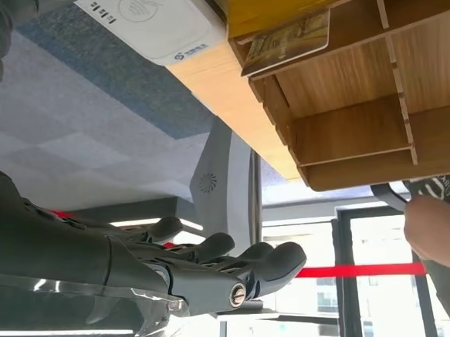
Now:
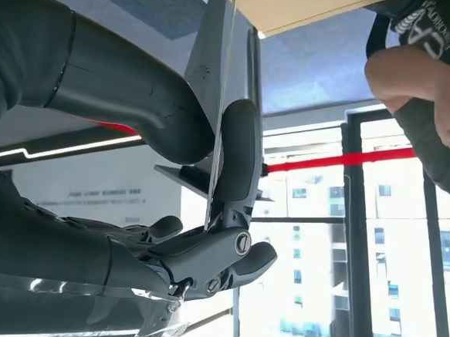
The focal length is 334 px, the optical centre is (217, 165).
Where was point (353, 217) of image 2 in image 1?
[347, 318]
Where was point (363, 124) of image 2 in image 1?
[352, 220]
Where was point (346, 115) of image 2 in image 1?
[336, 211]
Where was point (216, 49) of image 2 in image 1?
[224, 160]
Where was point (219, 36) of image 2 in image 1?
[227, 148]
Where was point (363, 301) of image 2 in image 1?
out of view
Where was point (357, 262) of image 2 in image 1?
out of view
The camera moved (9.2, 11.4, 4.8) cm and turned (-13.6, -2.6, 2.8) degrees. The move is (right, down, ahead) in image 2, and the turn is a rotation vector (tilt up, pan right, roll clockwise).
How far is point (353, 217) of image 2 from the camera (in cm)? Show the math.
In image 1: (347, 318)
Lens distortion: small
Without the rotation = (347, 318) rotated by (13.6, 2.6, -2.8) degrees = (360, 226)
Disparity in y = 226 - 217 = 9 px, too small to triangulate
Estimated depth ≈ 335.6 cm
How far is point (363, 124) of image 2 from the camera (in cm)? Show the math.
In image 1: (352, 220)
Lens distortion: small
Without the rotation = (352, 220) rotated by (13.6, 2.6, -2.8) degrees = (369, 133)
Disparity in y = 133 - 124 = 9 px, too small to triangulate
Estimated depth ≈ 359.6 cm
